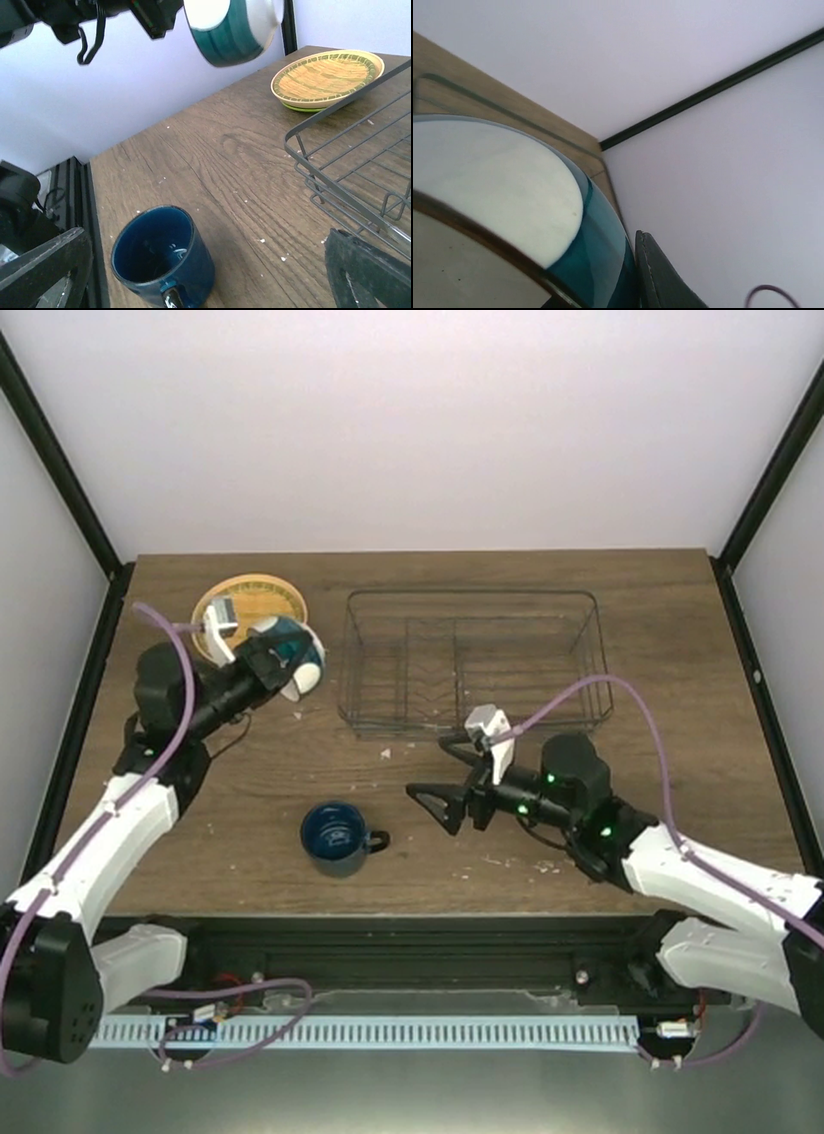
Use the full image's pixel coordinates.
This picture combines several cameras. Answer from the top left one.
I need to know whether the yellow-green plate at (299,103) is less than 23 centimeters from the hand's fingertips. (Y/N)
N.
